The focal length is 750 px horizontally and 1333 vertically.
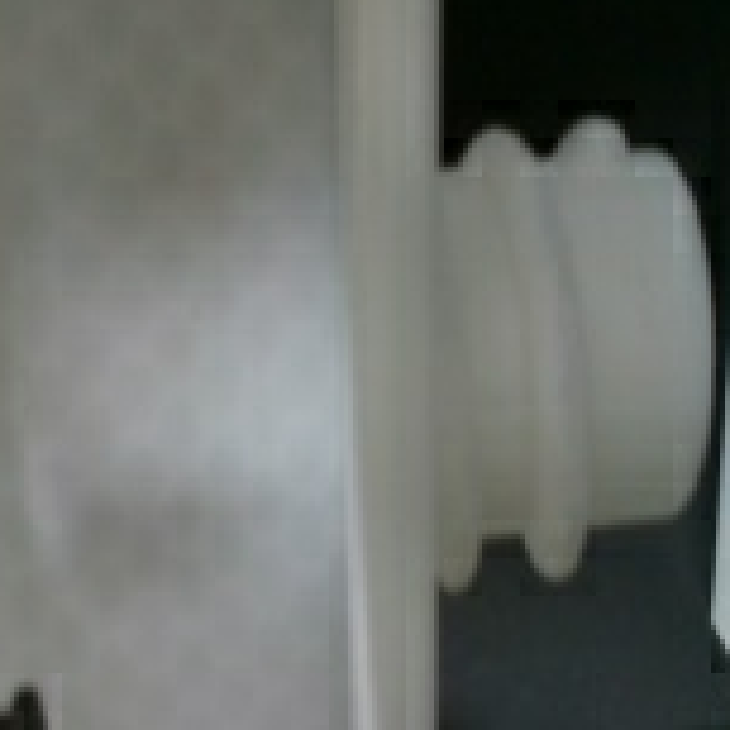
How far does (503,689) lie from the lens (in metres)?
0.114

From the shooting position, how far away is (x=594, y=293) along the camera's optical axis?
0.063m

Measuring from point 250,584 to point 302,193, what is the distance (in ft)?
0.106

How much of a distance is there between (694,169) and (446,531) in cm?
5.8

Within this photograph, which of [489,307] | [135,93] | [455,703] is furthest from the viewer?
[455,703]

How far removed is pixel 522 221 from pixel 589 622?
6.2cm

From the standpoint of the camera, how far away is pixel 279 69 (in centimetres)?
9.3

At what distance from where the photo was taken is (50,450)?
0.322 ft

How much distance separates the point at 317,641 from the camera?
0.356 ft

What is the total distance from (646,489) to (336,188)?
4.6 centimetres

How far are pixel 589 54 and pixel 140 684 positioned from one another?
0.255 feet

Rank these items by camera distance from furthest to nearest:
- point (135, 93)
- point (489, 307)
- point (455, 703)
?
point (455, 703), point (135, 93), point (489, 307)

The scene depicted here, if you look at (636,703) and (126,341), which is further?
(636,703)

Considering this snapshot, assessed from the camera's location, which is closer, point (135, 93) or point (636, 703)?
point (135, 93)

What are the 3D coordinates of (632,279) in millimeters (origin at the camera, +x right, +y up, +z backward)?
(22, 4, -64)

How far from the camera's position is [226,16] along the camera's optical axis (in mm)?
91

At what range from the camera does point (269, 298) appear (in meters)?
0.099

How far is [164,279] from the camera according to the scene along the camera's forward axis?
9.6 centimetres

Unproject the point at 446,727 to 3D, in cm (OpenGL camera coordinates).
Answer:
(1.2, -3.1, -11.4)

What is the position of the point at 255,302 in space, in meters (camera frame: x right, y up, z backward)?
(-0.014, 0.005, -0.098)

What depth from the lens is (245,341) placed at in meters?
0.099
